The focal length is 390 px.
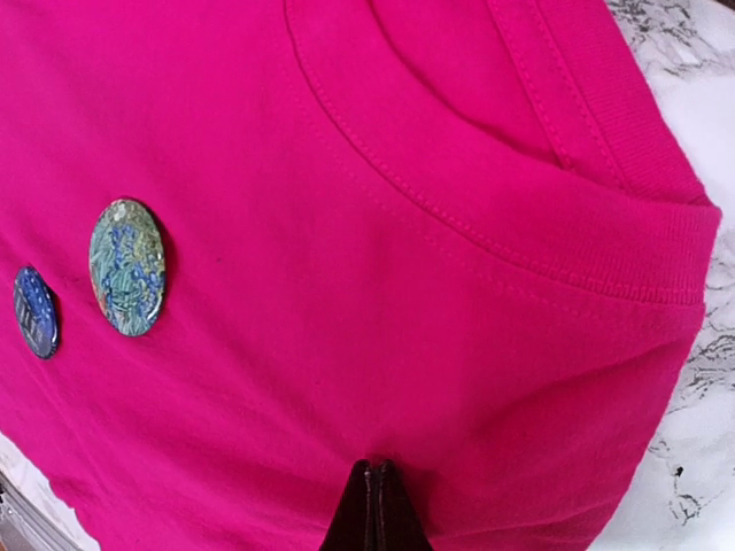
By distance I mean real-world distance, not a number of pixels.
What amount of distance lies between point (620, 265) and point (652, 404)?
0.114 ft

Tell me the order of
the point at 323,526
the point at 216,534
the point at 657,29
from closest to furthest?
1. the point at 657,29
2. the point at 323,526
3. the point at 216,534

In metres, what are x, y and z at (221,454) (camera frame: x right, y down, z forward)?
(-0.046, 0.056, 0.106)

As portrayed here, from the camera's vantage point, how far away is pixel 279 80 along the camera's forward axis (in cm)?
8.6

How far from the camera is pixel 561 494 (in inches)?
2.98

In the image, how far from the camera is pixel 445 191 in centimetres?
7.8

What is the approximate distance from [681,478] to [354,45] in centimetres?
13.7

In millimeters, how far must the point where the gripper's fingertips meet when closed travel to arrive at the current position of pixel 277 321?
47

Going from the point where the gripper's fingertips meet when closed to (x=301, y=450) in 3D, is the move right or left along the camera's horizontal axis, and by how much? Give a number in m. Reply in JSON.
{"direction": "left", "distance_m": 0.019}

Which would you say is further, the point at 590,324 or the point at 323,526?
the point at 323,526

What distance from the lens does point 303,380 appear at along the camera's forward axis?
0.093 meters

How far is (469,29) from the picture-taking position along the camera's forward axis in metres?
0.072

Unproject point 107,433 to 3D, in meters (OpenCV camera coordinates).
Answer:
(-0.106, 0.065, 0.125)

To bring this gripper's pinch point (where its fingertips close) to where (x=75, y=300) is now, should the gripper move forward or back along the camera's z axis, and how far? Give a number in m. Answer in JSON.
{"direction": "forward", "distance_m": 0.027}

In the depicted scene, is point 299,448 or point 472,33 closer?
point 472,33

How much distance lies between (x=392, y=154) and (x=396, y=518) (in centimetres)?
7.3

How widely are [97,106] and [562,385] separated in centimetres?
16.4

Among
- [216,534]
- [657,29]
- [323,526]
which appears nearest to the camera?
[657,29]

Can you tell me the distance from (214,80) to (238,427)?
9.7 cm

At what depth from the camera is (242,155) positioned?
9.2cm

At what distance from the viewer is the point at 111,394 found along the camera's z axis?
0.121 metres

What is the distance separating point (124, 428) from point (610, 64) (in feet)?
0.608

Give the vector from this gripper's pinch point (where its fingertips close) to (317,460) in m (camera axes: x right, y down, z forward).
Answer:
(-0.015, -0.003, 0.003)

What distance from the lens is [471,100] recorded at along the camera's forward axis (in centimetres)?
7.5

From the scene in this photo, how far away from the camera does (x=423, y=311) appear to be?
0.083m

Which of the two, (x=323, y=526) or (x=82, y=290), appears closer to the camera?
(x=323, y=526)

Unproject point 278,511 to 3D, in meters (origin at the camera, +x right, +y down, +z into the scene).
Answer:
(-0.027, 0.070, 0.099)
